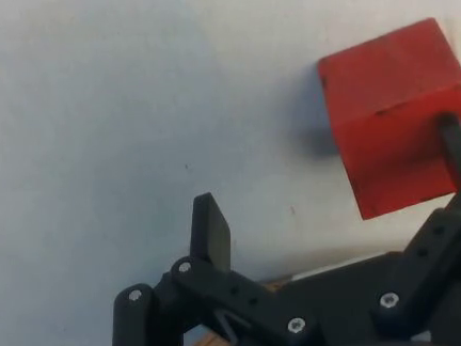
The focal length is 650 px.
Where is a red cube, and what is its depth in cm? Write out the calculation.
Position in the image: (391, 84)
Edge pixels: (377, 39), (430, 198)
Size in the image = sqrt((430 - 377)**2 + (198 - 39)**2) = 168 px
Actual size ~ 6.6 cm
Depth = focal length * actual size / size in the image = 650 * 6.6 / 168 = 25.5 cm
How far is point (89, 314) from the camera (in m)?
0.371
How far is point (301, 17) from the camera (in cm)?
25.6
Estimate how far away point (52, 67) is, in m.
0.267
